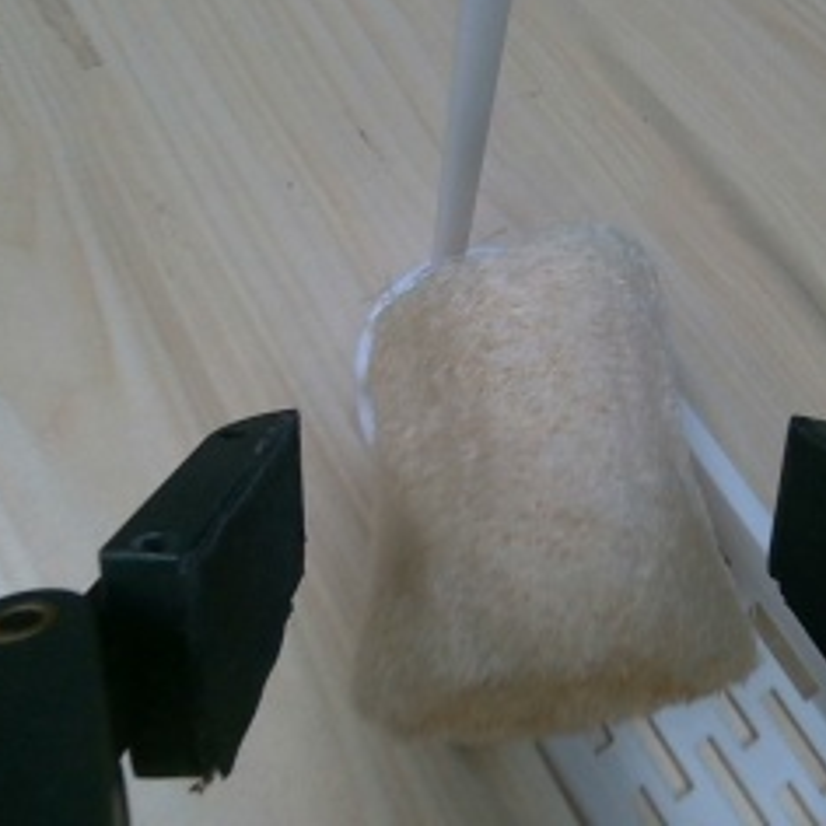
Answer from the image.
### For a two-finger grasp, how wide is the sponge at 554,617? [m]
0.052 m

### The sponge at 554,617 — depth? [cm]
10.7 cm

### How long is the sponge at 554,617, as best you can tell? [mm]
75 mm

